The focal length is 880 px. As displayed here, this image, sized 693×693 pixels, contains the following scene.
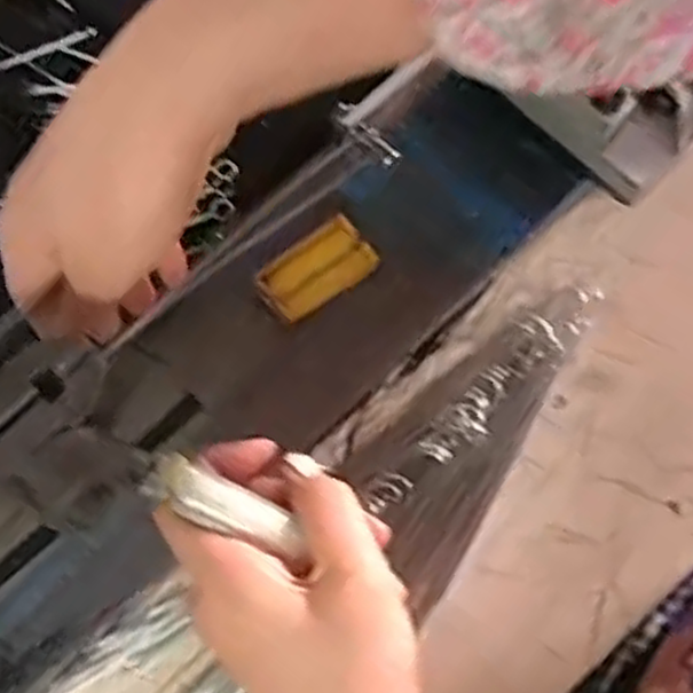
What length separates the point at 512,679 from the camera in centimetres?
39.9

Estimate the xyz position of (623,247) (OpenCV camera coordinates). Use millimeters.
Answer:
(142, -51, 469)

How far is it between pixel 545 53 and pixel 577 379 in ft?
0.771

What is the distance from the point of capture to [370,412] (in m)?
0.446

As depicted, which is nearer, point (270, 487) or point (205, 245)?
point (270, 487)

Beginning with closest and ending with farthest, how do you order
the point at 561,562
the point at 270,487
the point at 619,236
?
the point at 270,487 < the point at 561,562 < the point at 619,236

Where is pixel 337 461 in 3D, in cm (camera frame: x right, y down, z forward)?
(-0.5, 5.7, 43.7)

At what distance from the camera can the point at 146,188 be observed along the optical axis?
0.882 feet

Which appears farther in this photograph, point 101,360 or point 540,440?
point 540,440

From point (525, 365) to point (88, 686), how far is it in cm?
26.3

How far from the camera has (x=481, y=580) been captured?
41.4 cm

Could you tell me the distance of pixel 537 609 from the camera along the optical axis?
0.414 metres

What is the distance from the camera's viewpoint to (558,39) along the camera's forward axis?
23.5 cm

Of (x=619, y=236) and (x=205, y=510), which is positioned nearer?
(x=205, y=510)

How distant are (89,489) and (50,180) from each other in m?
0.100

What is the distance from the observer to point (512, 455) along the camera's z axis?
0.432 m

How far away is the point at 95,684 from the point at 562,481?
244 millimetres

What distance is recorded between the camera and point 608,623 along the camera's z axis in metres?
0.408

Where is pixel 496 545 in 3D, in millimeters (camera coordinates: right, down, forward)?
(70, 95, 421)

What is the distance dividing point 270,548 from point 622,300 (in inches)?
9.67

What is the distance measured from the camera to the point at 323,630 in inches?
11.11

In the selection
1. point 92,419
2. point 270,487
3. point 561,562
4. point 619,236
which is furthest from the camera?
point 619,236

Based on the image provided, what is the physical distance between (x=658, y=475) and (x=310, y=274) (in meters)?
0.193
